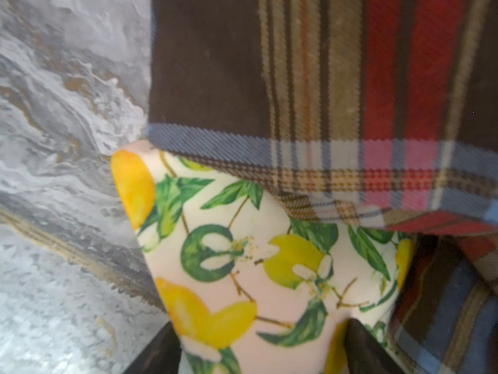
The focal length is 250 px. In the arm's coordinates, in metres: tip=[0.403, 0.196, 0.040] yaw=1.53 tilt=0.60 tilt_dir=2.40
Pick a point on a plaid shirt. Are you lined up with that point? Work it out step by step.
Plaid shirt: at (383, 91)
Going straight down, the gripper lands at: (258, 333)
Gap right in the picture ~ 0.010 m
Gap up in the picture ~ 0.071 m
Picture right, in the arm's axes = (cos(yaw), sin(yaw)) = (cos(1.53), sin(1.53)) = (0.041, 0.999)
Picture up, in the arm's axes = (-sin(yaw), cos(yaw)) = (-0.999, 0.041)
Move = gap right * picture right + gap up * picture up = 0.010 * (0.041, 0.999) + 0.071 * (-0.999, 0.041) = (-0.071, 0.013) m
Target = tip + move = (0.403, 0.196) + (-0.071, 0.013) = (0.332, 0.209) m
Length of the move = sqrt((-0.071)**2 + 0.013**2) = 0.072 m
Lined up (within 0.02 m)? 0.072 >= 0.02, so no
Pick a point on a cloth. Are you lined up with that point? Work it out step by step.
Cloth: at (269, 263)
Going straight down, the gripper lands at: (258, 333)
Gap right in the picture ~ 0.002 m
Gap up in the picture ~ 0.026 m
Picture right, in the arm's axes = (cos(yaw), sin(yaw)) = (cos(1.53), sin(1.53)) = (0.041, 0.999)
Picture up, in the arm's axes = (-sin(yaw), cos(yaw)) = (-0.999, 0.041)
Move = gap right * picture right + gap up * picture up = 0.002 * (0.041, 0.999) + 0.026 * (-0.999, 0.041) = (-0.026, 0.003) m
Target = tip + move = (0.403, 0.196) + (-0.026, 0.003) = (0.377, 0.199) m
Length of the move = sqrt((-0.026)**2 + 0.003**2) = 0.026 m
Lined up (within 0.02 m)? 0.026 >= 0.02, so no
